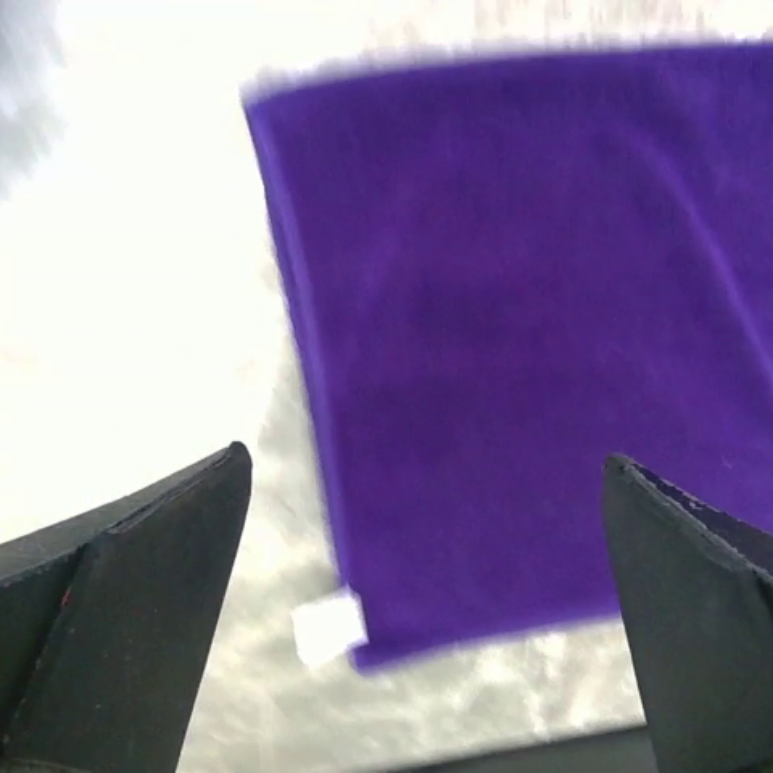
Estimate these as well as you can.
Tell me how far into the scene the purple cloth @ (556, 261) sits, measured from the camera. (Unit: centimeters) 29.8 centimeters
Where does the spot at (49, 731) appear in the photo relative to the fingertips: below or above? below
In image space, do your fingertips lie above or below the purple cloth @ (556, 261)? below
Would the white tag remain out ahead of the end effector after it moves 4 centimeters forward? no
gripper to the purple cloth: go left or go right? right
